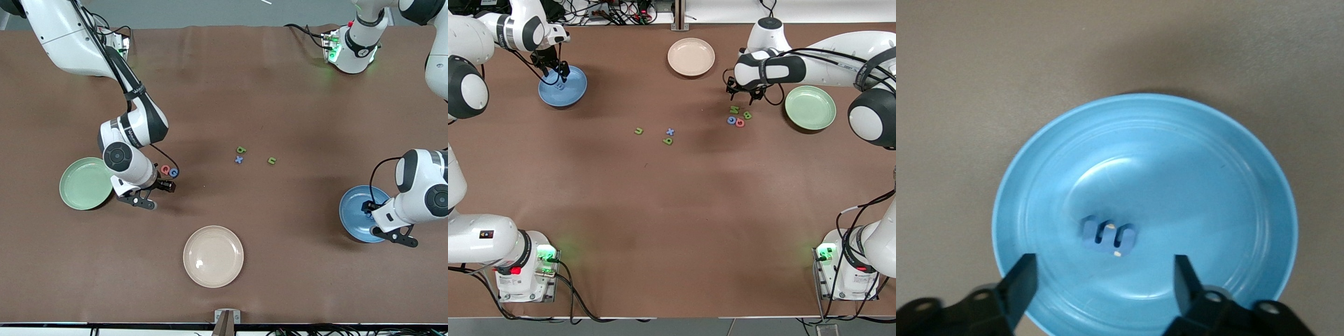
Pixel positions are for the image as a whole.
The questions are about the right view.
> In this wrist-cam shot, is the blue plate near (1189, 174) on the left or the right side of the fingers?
right
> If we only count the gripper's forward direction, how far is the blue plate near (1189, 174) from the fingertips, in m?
0.027
